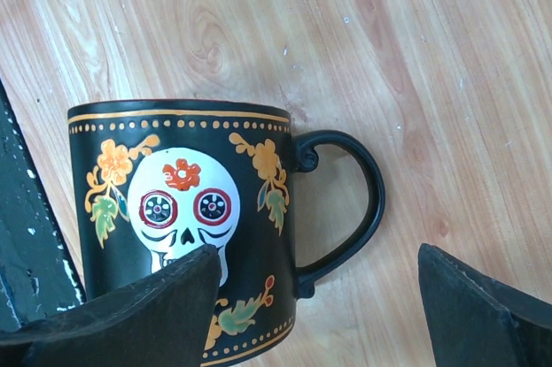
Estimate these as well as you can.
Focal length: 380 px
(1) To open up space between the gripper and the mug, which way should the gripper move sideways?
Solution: right
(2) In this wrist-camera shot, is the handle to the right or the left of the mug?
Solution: right
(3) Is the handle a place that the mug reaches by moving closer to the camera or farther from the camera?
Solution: farther
